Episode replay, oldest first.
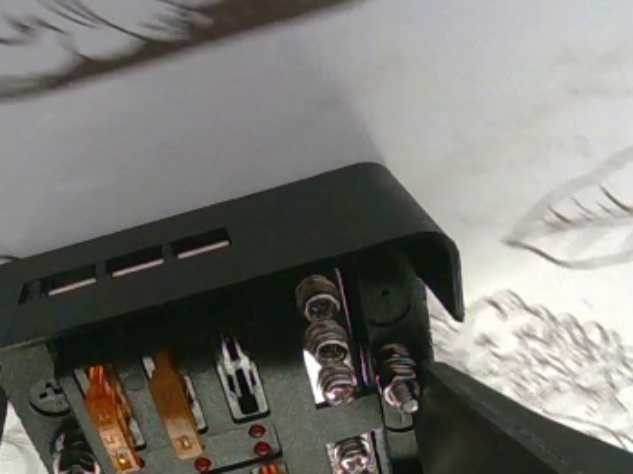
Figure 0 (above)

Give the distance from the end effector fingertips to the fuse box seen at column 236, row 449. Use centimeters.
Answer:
2.0
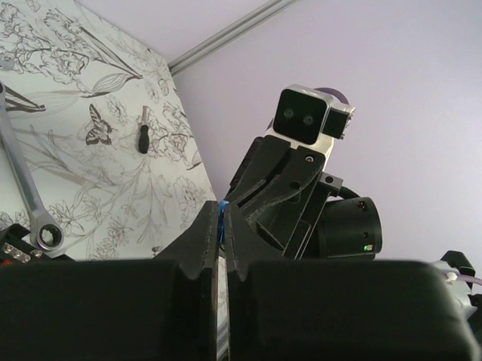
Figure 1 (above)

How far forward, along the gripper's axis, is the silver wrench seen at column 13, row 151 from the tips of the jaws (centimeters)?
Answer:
17.7
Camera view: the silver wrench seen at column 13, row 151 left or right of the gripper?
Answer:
left
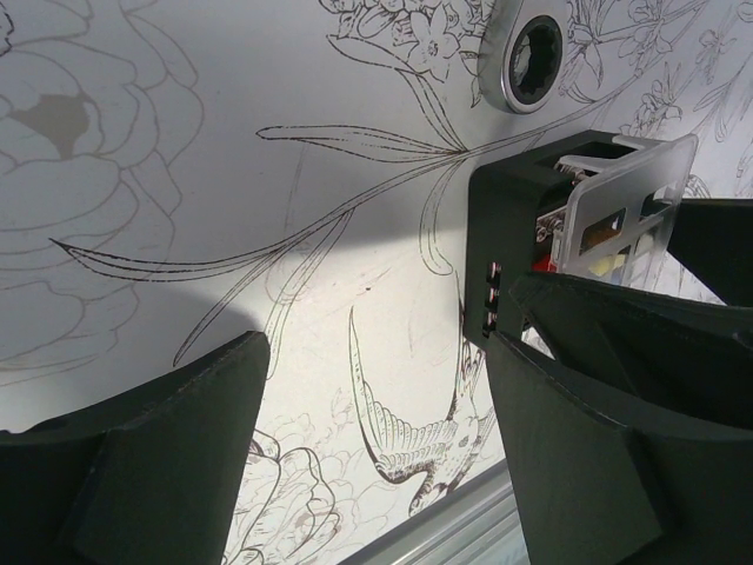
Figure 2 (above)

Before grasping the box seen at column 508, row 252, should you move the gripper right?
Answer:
Yes.
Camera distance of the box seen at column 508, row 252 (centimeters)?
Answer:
17.8
